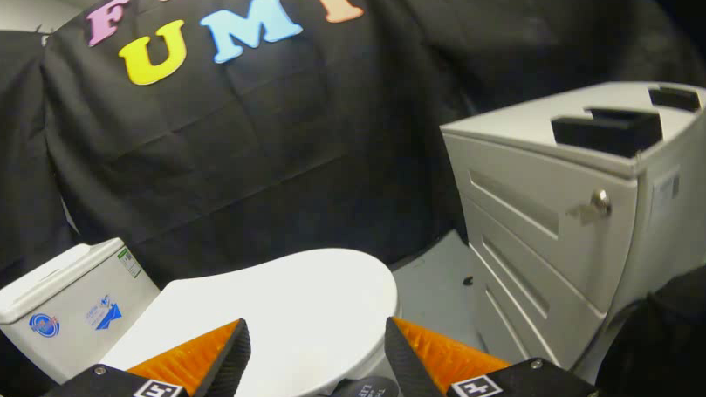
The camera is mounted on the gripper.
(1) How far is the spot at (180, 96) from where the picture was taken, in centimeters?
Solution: About 85.7 centimeters.
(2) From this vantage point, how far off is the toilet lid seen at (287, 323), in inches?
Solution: About 12.1 inches.
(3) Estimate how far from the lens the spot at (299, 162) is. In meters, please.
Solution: About 1.008 meters.
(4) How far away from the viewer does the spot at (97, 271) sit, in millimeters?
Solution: About 327 millimeters.
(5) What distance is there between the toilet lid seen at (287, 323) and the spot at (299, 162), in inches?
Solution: About 30.7 inches.
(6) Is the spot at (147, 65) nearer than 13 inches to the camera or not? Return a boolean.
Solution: False
